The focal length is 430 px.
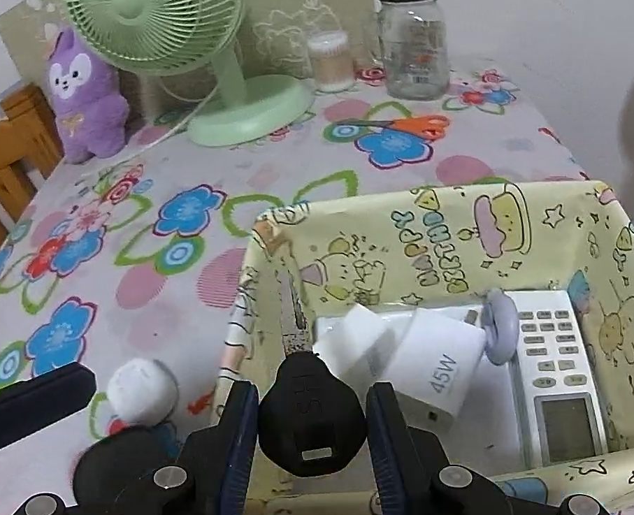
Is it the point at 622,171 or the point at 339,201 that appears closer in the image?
the point at 339,201

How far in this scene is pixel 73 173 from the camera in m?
0.573

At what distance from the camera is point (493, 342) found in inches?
8.71

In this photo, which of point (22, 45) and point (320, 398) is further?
point (22, 45)

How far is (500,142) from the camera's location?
400mm

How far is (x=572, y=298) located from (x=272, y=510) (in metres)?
0.210

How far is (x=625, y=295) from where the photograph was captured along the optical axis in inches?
6.65

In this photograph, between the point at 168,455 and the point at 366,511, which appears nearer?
the point at 366,511

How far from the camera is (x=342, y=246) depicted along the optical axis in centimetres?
23.2

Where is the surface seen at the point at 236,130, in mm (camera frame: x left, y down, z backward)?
(95, -153, -494)

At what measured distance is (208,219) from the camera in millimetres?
400

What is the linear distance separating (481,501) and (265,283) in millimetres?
155

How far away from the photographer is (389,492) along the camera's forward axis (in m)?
0.080

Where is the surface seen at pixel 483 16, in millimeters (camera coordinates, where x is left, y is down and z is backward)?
(-242, -357, -528)

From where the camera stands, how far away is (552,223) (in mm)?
210

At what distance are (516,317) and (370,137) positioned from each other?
0.952 ft

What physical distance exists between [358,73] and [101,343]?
1.611 feet

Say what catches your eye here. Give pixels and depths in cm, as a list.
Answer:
- yellow box (623, 321): 16.9 cm
